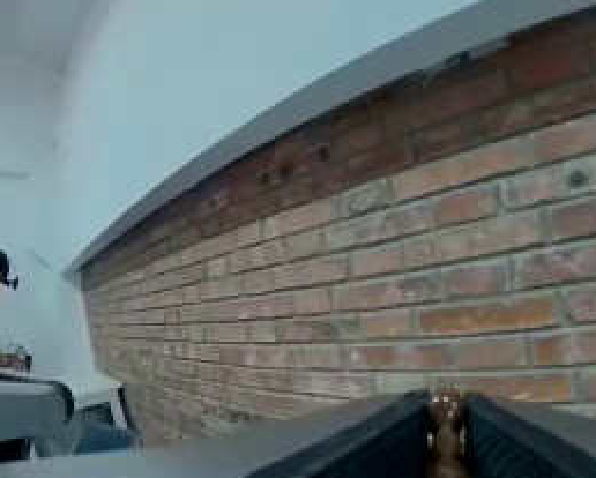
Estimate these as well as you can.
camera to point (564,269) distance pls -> roughly 36.2 cm
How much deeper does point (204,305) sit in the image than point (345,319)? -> roughly 41.3 cm
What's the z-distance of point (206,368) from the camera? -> roughly 109.6 cm
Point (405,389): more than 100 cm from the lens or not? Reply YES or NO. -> NO
